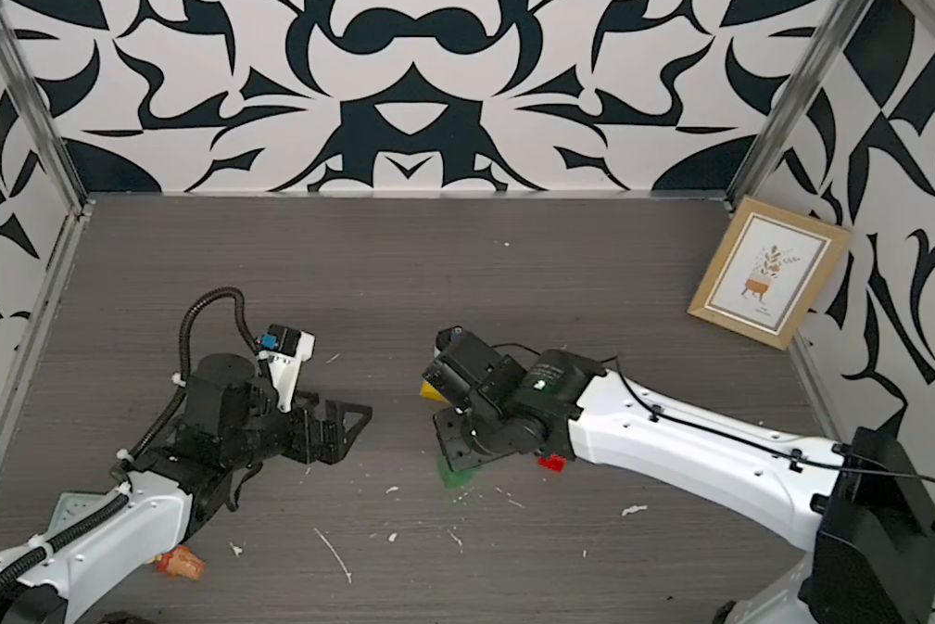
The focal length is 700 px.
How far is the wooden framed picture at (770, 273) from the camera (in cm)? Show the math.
True size ≈ 19.1 cm
Edges: (745, 335), (794, 211)
Size in the image = √((794 - 745)² + (335 - 211)²) = 133 px
Distance from the camera = focal length · true size / size in the image = 700 · 19.1 / 133 = 100.5 cm
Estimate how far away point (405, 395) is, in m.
0.986
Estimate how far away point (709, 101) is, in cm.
112.8
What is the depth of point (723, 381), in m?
1.040
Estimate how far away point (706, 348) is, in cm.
105.8
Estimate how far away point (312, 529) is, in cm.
87.3
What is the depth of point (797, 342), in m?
1.104
